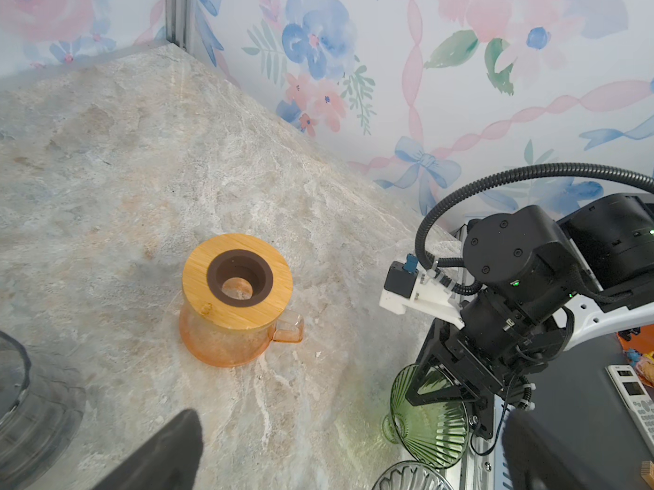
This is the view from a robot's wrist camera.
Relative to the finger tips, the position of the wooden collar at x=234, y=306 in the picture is higher.
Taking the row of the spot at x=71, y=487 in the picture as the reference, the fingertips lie above it.
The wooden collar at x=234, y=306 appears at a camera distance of 28.5 cm.
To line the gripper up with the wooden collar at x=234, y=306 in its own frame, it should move 10.7 cm left and 8.8 cm down.
